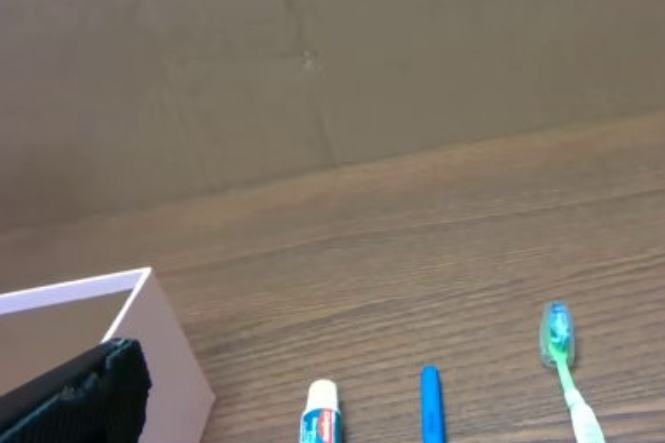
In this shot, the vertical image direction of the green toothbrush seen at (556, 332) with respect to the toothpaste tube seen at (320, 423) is up.
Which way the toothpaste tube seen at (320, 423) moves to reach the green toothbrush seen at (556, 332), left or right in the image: right.
